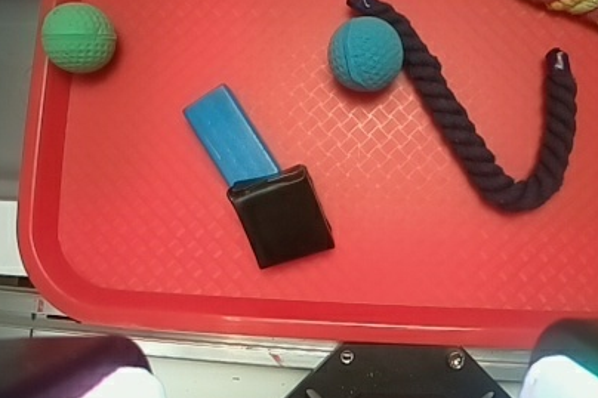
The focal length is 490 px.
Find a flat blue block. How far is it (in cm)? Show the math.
Location: (227, 133)
Edge pixels: (209, 155), (254, 126)
Size in pixels = √((254 - 209)² + (155 - 126)²) = 54 px
Physical size ≈ 3.1 cm
Depth = focal length · physical size / size in pixels = 490 · 3.1 / 54 = 28.1 cm
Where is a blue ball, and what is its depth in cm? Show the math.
Location: (364, 55)
Edge pixels: (365, 17), (365, 90)
Size in pixels = 90 - 17 = 73 px
Physical size ≈ 4.1 cm
Depth = focal length · physical size / size in pixels = 490 · 4.1 / 73 = 27.5 cm
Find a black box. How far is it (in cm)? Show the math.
Location: (281, 216)
Edge pixels: (265, 177), (297, 257)
Size in pixels = √((297 - 265)² + (257 - 177)²) = 86 px
Physical size ≈ 4.8 cm
Depth = focal length · physical size / size in pixels = 490 · 4.8 / 86 = 27.3 cm
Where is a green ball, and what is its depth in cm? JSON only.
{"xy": [79, 36], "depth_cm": 27.8}
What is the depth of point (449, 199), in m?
0.29
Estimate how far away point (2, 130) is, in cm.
35.9
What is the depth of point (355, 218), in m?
0.29
